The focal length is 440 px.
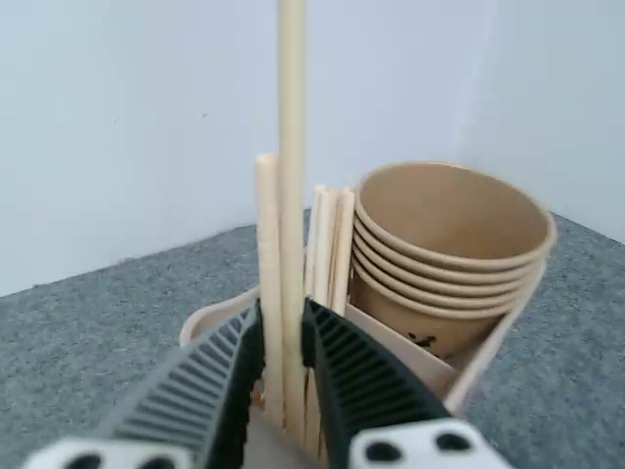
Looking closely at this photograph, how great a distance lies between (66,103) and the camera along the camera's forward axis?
12.50 inches

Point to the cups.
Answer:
[449,254]

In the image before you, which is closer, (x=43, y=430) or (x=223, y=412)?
(x=223, y=412)

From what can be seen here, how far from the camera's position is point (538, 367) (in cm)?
32.0

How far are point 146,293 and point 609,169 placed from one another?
0.537 metres

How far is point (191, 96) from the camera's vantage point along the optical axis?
0.369m

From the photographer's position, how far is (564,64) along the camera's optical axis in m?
0.530

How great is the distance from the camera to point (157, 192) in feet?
1.282

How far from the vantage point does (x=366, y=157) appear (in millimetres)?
528

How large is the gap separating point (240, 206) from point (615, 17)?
0.455 meters

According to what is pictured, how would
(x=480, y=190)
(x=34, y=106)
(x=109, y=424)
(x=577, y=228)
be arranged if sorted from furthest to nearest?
(x=577, y=228), (x=34, y=106), (x=480, y=190), (x=109, y=424)

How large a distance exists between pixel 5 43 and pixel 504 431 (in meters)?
0.398

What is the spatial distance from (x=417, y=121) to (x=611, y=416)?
1.241 ft

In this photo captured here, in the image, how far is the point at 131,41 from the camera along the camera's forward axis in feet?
1.060

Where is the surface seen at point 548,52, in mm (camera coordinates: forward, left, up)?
(539, -289, 223)

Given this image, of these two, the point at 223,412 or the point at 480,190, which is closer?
the point at 223,412

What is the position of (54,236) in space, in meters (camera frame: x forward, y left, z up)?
(0.356, 0.206, -0.001)

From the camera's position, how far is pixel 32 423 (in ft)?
0.880
